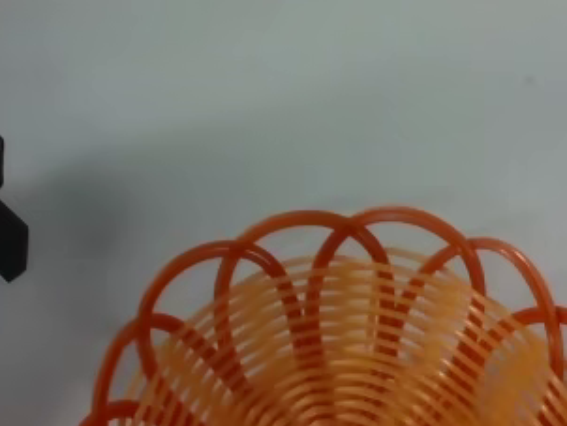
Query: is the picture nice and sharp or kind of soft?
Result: it's kind of soft and a bit grainy, with fairly dim lighting.
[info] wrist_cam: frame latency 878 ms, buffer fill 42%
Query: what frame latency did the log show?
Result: 878 ms
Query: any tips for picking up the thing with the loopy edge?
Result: grip it gently by the rim
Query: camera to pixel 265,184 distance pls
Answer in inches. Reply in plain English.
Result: In this image, the depth of pixel 265,184 is roughly 13.7 inches.
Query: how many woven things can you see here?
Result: there's just one.
